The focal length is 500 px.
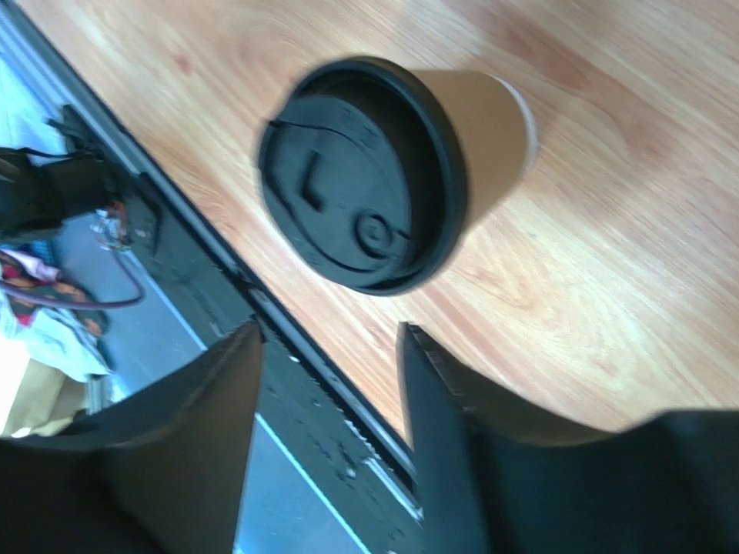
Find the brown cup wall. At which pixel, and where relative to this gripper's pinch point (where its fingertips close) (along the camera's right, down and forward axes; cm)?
[499,121], offset (6.2, -7.6, 4.5)

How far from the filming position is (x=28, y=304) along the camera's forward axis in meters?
0.808

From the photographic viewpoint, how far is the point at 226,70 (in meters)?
0.348

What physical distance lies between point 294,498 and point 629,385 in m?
0.398

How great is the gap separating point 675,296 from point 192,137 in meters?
0.360

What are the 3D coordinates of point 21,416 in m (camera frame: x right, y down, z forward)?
(-0.814, 0.326, 1.091)

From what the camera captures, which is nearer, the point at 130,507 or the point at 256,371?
the point at 130,507

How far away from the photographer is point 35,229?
0.451 m

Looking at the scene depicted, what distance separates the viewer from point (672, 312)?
0.223m

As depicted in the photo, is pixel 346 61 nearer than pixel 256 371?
No

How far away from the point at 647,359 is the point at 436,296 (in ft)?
0.371

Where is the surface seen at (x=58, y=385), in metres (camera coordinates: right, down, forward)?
(-0.744, 0.261, 1.128)

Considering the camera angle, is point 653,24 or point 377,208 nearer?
point 377,208

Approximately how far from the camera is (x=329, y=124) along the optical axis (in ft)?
0.542

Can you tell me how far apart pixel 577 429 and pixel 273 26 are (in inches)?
11.98

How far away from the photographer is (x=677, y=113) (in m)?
0.194

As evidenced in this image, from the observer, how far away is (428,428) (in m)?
0.105

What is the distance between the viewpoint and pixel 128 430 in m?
0.068
